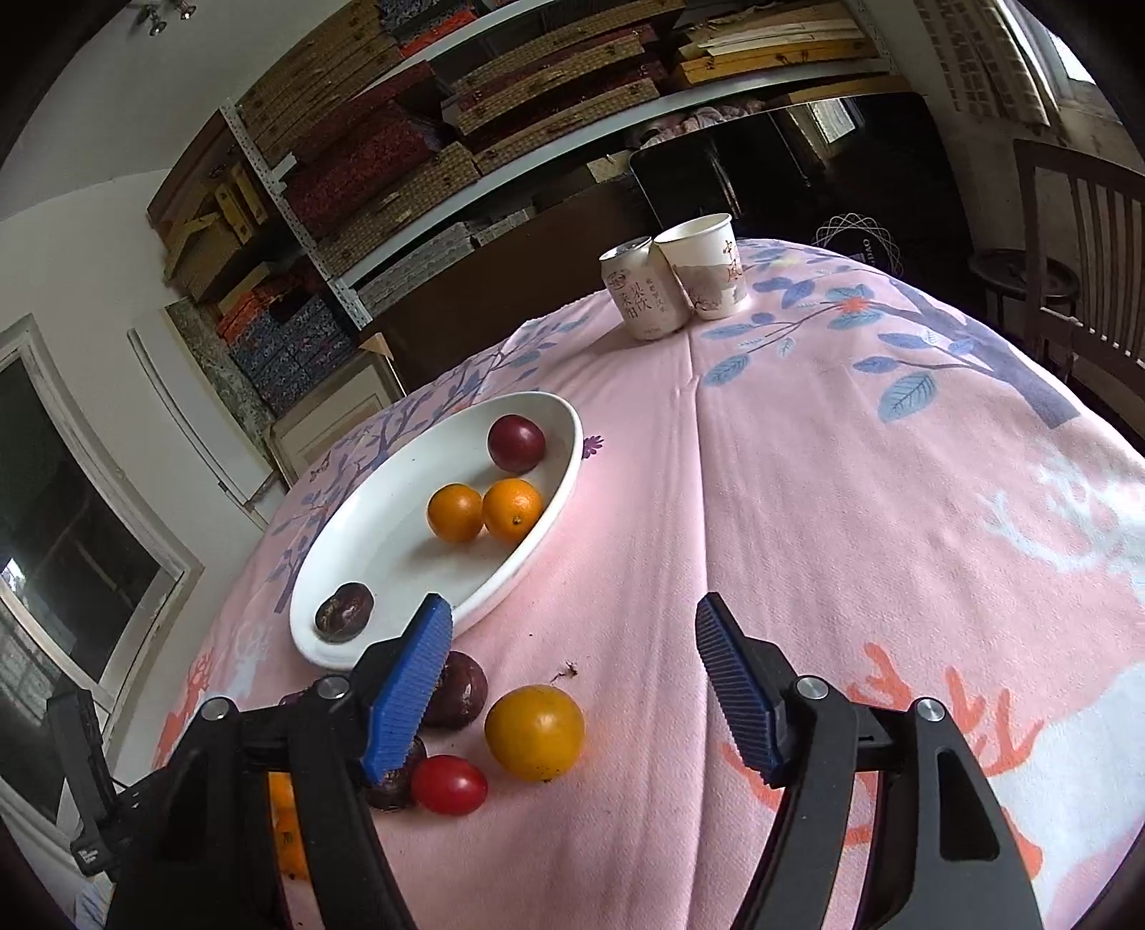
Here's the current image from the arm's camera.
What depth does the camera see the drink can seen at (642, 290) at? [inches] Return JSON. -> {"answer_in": 14.3}
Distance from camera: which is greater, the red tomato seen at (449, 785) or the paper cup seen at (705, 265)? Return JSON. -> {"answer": "paper cup"}
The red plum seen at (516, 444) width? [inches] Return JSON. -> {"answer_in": 1.7}
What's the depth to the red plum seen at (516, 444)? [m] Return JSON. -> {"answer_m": 0.295}
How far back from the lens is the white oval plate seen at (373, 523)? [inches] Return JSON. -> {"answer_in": 14.4}
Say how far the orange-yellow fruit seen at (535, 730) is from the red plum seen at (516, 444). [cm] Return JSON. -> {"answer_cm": 19.8}
